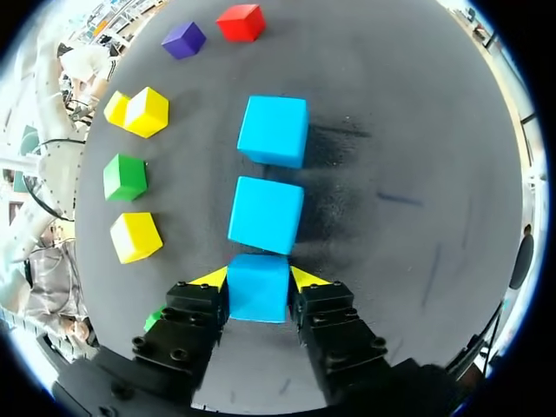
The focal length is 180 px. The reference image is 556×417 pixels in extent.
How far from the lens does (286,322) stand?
0.10 m

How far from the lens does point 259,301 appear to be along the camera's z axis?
0.08 meters

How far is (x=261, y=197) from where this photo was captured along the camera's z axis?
0.261 feet

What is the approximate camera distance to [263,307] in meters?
0.08

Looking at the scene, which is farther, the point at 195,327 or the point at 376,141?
the point at 376,141

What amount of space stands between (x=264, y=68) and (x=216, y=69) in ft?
0.15

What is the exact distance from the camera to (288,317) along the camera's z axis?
10.1 cm

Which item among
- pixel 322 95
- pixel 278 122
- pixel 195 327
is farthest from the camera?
pixel 322 95

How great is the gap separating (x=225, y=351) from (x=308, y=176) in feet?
0.49

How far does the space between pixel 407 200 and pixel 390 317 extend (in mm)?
79

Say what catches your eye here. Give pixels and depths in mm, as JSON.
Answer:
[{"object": "blue cube", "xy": [258, 295], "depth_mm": 79}]

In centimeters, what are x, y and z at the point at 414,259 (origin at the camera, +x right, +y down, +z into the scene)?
(9.3, 3.6, 8.3)

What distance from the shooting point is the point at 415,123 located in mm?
85

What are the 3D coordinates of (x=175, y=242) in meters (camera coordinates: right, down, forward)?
(-0.069, 0.030, 0.124)

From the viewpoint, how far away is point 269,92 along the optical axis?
111mm

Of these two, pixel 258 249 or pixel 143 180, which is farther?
pixel 143 180

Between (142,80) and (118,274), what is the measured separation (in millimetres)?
237

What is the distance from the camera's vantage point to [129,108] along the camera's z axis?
0.11m
